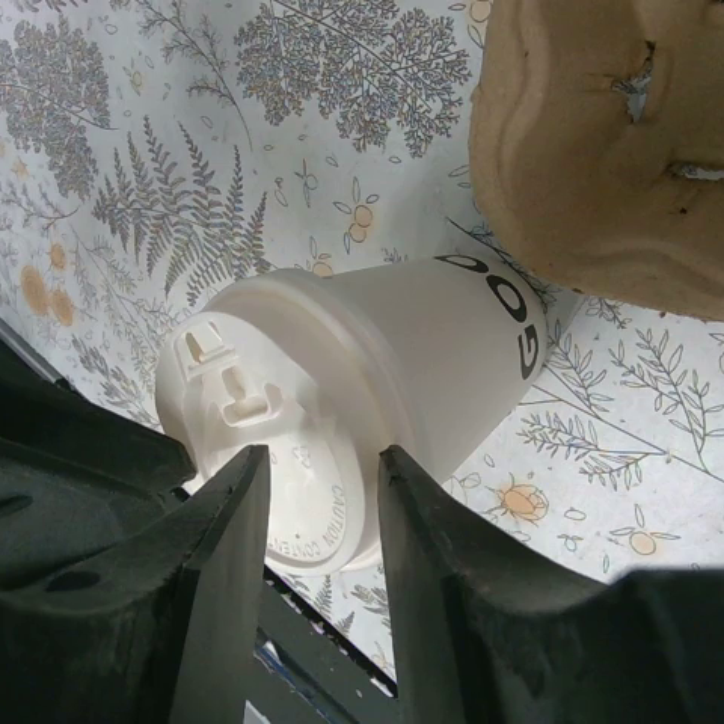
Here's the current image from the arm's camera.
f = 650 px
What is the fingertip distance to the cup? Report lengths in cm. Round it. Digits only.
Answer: 2
